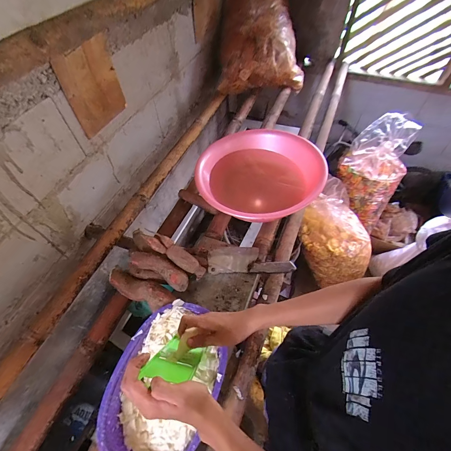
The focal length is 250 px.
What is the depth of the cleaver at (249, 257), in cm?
72.7
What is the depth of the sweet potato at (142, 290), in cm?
66.6
